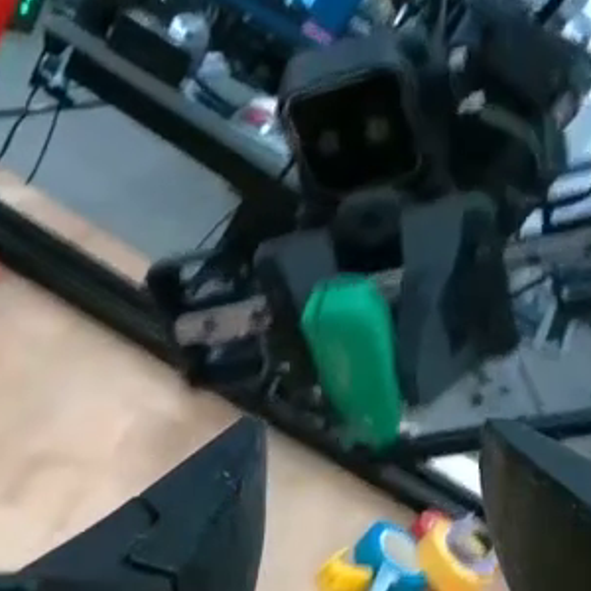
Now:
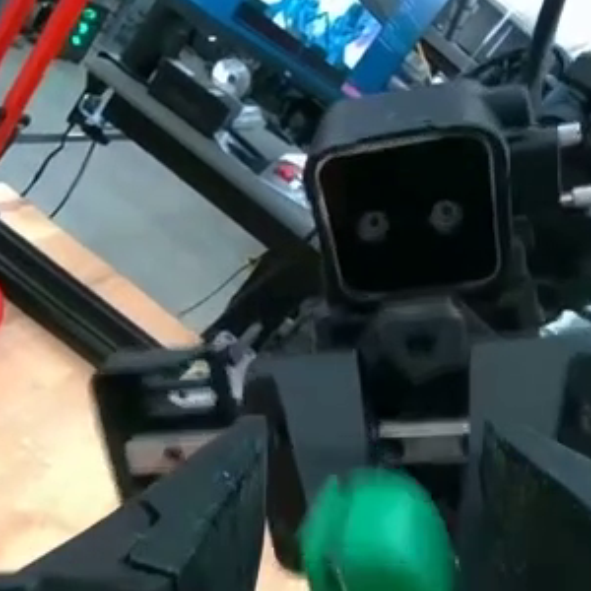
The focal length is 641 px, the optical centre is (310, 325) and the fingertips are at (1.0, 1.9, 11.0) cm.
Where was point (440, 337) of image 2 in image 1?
[385, 215]
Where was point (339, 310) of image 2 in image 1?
[314, 205]
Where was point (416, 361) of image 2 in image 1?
[369, 231]
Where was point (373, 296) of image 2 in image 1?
[337, 192]
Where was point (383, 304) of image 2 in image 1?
[344, 197]
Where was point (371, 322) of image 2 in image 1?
[337, 209]
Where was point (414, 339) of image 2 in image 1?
[367, 217]
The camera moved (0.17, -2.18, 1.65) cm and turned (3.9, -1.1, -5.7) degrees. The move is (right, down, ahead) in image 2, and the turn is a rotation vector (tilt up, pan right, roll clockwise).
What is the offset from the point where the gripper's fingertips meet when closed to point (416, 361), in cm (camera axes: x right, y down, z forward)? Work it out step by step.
In image 1: (369, 231)
Lens distortion: small
Corrected for the turn = (369, 231) rotated by (-3.9, 1.1, 5.7) degrees = (388, 282)
Parallax in y = 282 - 361 = -79 px
Pixels from centre = 282 - 325 = -43 px
Depth = (focal length * move down - pixels from centre * move ahead) / parallax = (641 * (-2.18) - (-43) * 1.65) / (-79) = (-1397.38 - (-70.95)) / (-79) = -1326.43 / (-79) = 16.8 cm
Right of the camera = (x - centre x) * depth / focal length = (416 - 310) * 16.8 / 641 = 2.8 cm
Down from the camera = (y - centre y) * depth / focal length = (361 - 325) * 16.8 / 641 = 0.9 cm
Offset = (right, down, depth) - fingertips = (2.8, 0.9, 16.8) - (1.0, 1.9, 11.0) = (1.8, -1.0, 5.8) cm
Would closing now pinch that exact spot? no
